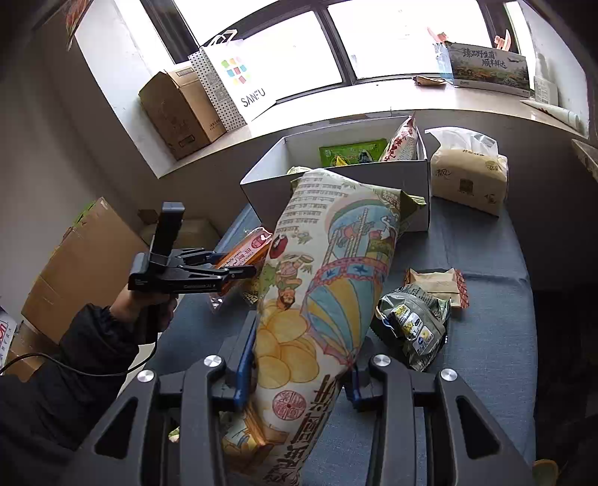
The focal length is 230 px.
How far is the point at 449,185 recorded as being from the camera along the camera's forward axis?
0.30m

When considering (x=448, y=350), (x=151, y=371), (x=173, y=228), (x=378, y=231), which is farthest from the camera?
(x=173, y=228)

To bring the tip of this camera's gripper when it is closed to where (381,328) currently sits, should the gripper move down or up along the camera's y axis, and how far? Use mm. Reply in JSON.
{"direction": "down", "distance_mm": 31}

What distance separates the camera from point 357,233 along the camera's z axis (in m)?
0.09

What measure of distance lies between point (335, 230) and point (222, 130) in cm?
95.2

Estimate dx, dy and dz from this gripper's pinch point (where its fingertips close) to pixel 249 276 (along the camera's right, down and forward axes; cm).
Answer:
(-6.7, -1.1, 19.9)

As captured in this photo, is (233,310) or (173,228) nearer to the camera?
(173,228)

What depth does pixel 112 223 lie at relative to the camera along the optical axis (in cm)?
68.9

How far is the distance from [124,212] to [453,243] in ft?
4.97

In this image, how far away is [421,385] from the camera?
65 millimetres

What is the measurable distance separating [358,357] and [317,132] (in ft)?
1.57

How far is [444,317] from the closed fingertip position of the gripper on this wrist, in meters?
0.17

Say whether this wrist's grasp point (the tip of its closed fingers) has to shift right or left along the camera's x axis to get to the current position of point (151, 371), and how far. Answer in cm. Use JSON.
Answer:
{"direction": "left", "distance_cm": 5.3}

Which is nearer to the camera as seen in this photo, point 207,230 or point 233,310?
point 233,310

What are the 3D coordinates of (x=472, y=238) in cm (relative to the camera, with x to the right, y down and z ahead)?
(26.3, -3.0, 26.4)

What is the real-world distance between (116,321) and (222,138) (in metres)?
0.75

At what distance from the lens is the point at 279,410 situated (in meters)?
0.07

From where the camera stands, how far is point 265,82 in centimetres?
86.6

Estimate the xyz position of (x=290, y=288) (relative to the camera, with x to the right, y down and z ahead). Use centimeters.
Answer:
(-0.2, 1.1, 8.4)

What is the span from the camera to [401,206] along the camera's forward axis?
112 millimetres

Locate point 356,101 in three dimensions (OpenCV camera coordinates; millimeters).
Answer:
(167, -428, 500)

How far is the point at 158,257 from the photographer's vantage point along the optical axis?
0.807 feet

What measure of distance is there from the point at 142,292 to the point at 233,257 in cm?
15.0

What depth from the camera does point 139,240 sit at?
2.623 ft

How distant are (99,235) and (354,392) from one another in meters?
0.97

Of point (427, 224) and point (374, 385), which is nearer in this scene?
point (374, 385)

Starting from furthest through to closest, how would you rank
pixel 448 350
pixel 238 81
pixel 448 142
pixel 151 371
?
pixel 238 81, pixel 448 142, pixel 448 350, pixel 151 371
